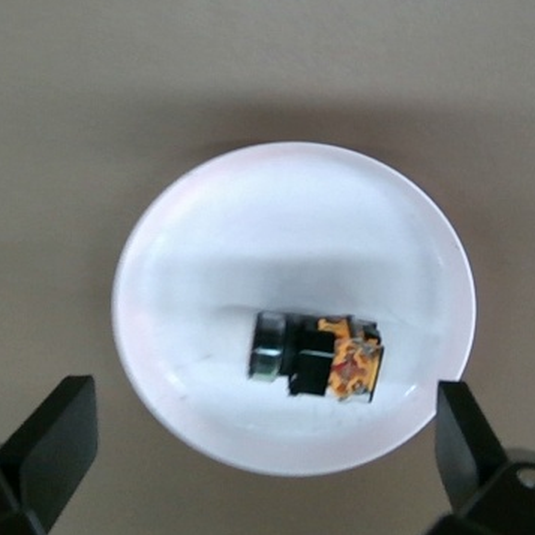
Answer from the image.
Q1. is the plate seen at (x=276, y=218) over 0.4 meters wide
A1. no

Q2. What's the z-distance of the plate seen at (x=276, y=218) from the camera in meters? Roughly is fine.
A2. 0.30 meters

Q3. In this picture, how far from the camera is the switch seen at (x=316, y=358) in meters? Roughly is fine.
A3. 0.29 meters

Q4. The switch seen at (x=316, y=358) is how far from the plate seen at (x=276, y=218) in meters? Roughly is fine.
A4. 0.07 meters

